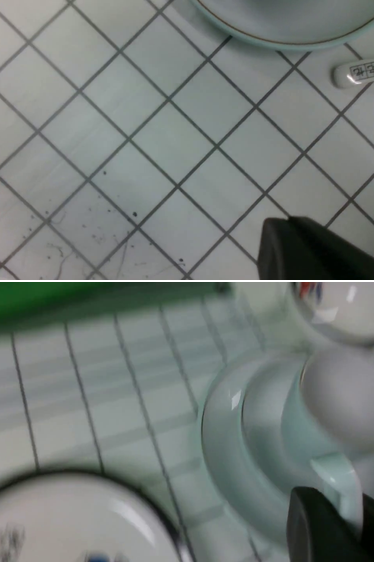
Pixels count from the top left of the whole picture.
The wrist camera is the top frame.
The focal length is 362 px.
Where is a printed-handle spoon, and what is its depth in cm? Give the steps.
Location: (369, 72)
Opposite edges: (367, 59), (371, 81)
Size in the image = √((371 - 367)² + (81 - 59)²) = 22 px
True size ≈ 1.6 cm
Depth = focal length · true size / size in the image = 362 · 1.6 / 22 = 26.3 cm
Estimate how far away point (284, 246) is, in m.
0.093
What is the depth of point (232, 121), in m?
0.260
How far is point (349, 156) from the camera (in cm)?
26.4
